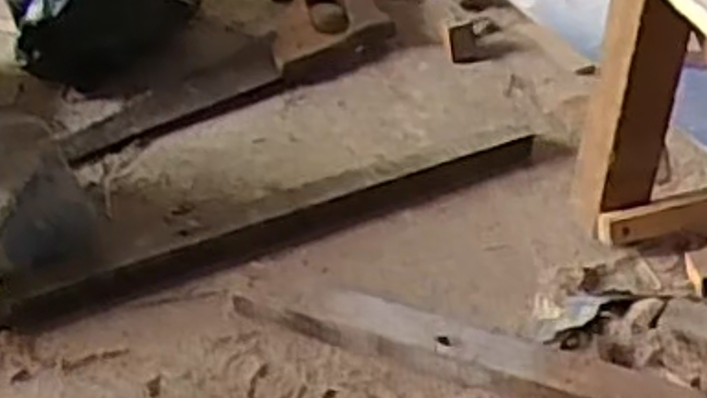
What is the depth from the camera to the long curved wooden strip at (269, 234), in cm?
78.8
